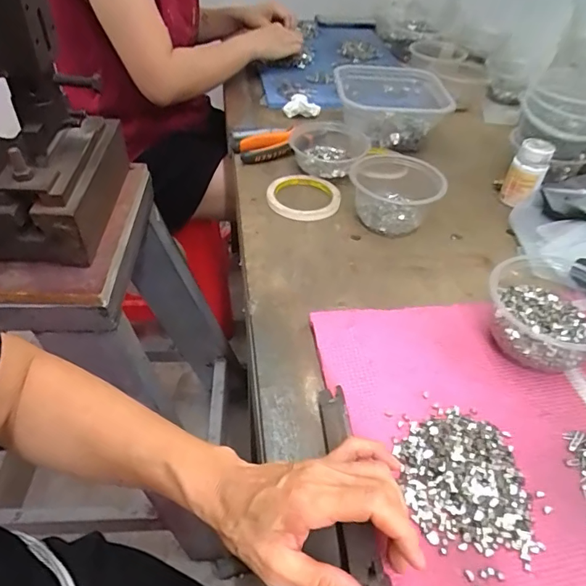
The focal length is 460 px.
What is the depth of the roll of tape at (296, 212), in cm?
62.8
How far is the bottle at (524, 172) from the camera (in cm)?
62.5
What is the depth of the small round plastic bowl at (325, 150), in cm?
70.2
